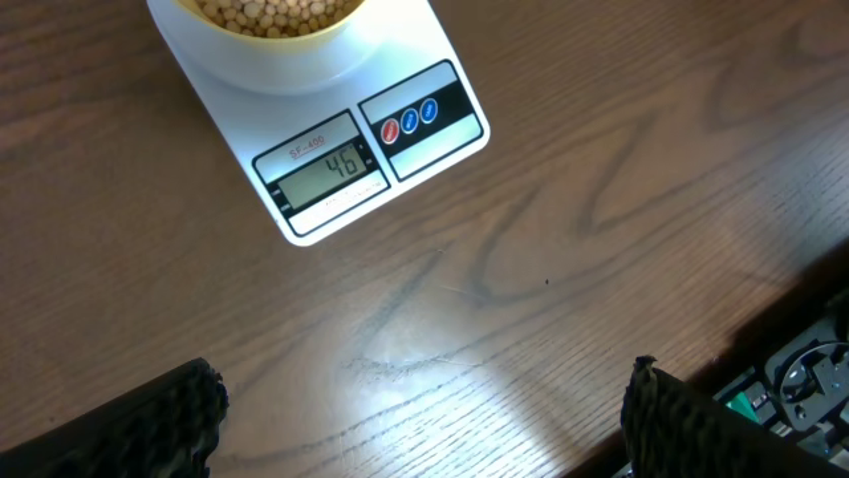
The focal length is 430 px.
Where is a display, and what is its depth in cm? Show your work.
Location: (340, 166)
Edges: (285, 195), (360, 156)
Size in the image = √((360 − 285)² + (195 − 156)²) = 85 px
Real size ≈ 5.2 cm
Depth = focal length × real size / size in the image = 430 × 5.2 / 85 = 26.3 cm
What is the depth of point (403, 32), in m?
0.271
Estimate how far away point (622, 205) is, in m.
0.329
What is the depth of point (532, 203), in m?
0.315
